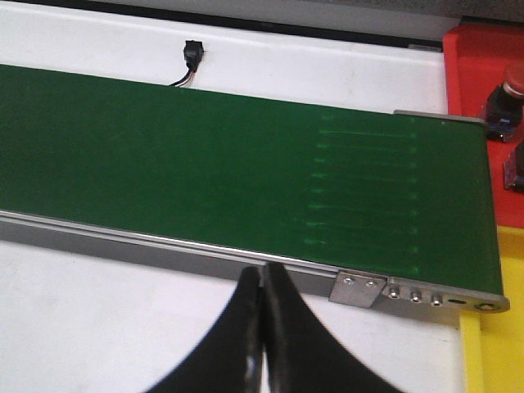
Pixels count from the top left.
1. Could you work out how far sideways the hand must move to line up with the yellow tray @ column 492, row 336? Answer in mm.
Measured left/right from the fingertips, the yellow tray sits 181 mm right.
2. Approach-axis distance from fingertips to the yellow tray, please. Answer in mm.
Looking down the gripper's axis, the fingertips are behind the yellow tray by 156 mm.
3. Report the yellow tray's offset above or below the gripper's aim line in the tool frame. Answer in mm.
The gripper's vertical error to the yellow tray, expressed in its own frame, is 150 mm down.
